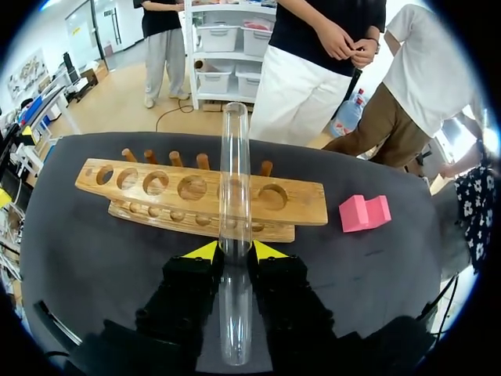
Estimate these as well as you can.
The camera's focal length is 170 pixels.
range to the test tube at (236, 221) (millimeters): 98
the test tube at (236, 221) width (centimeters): 1.9
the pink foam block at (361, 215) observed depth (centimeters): 16.8
